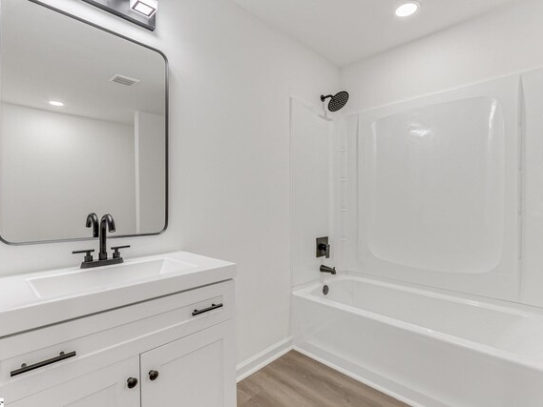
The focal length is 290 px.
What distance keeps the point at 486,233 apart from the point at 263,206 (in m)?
1.63

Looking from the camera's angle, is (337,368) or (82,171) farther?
(337,368)

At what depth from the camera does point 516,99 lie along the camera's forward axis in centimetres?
190

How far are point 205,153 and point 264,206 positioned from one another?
0.62m

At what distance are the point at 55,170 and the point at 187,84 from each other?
839mm

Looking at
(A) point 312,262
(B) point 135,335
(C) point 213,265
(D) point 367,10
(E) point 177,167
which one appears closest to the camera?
(B) point 135,335

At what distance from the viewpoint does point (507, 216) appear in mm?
1954

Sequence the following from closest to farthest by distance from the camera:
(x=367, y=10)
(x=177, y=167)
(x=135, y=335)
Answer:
(x=135, y=335), (x=177, y=167), (x=367, y=10)

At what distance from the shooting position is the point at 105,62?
1.45 m

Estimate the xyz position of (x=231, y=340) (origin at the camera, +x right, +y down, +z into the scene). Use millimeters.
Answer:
(-180, 626, 1325)

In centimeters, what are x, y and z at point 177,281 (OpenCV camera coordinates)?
(-36, 30, 113)

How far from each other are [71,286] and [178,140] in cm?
90

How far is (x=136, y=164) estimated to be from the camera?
5.07ft

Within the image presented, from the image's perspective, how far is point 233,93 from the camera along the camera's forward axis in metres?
1.99

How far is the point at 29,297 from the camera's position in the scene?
36.1 inches

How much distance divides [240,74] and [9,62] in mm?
1217

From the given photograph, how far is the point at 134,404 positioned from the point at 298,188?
1.82m

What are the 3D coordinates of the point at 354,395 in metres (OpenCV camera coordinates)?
(0.53, 1.21, 1.81)

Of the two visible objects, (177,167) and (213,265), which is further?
(177,167)

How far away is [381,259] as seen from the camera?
8.52ft

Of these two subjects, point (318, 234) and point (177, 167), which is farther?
point (318, 234)

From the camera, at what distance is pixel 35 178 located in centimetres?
127

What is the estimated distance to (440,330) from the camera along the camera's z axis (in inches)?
85.2
